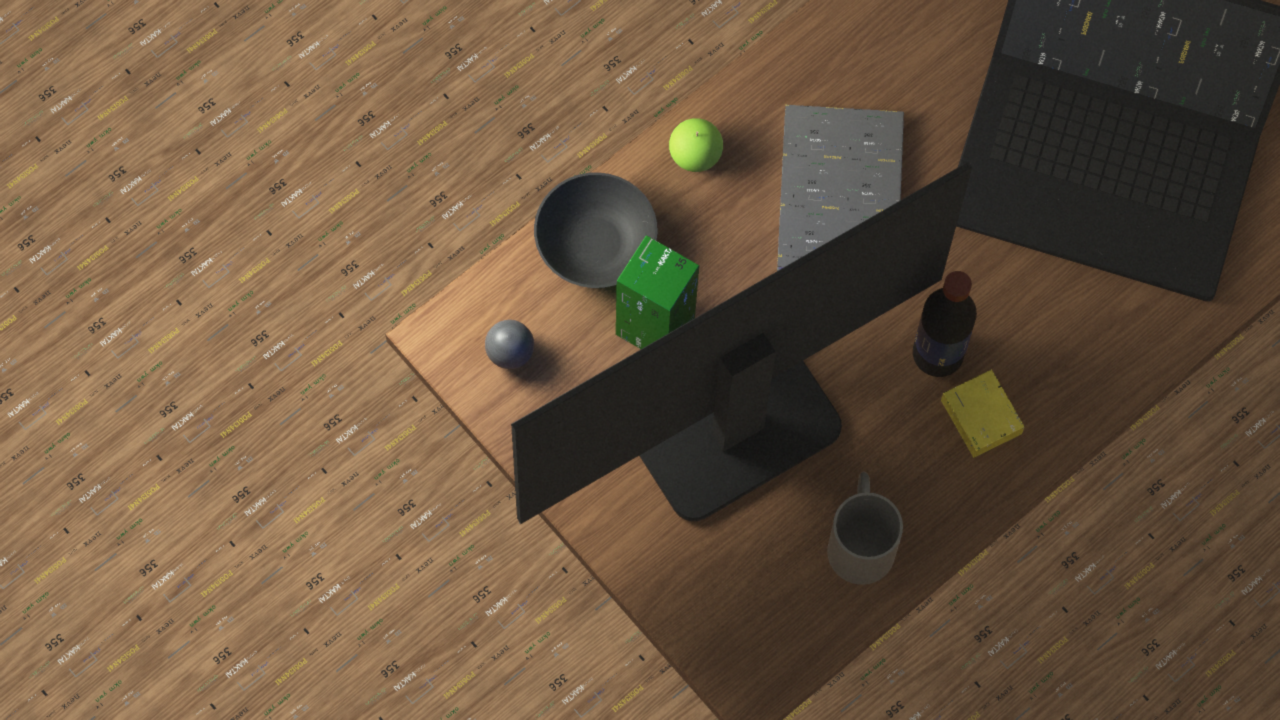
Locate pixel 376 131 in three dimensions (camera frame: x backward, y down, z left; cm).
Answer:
(-514.1, -32.4, 37.4)

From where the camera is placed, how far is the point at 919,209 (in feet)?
12.52

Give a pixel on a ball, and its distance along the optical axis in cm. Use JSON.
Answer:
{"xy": [509, 344], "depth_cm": 411.4}

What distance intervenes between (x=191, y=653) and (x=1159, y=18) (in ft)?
5.29

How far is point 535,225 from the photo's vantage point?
4.17 meters

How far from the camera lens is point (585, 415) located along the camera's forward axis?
3786 millimetres

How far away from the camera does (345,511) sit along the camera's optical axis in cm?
496.0

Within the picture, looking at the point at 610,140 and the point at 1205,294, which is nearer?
the point at 1205,294

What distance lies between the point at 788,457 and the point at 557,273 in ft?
1.11

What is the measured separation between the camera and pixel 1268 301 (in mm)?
4203

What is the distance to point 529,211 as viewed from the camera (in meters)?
5.11

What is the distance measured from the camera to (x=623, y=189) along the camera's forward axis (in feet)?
13.79

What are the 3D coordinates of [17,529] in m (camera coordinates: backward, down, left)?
(-4.945, 0.231, 0.849)

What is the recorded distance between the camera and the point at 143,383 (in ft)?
16.45

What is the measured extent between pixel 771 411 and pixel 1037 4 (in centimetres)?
56.7

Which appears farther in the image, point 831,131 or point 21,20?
point 21,20

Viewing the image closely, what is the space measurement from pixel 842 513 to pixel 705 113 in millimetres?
536

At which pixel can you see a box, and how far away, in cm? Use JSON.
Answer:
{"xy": [982, 413], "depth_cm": 412.4}

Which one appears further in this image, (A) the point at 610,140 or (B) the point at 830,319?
(A) the point at 610,140
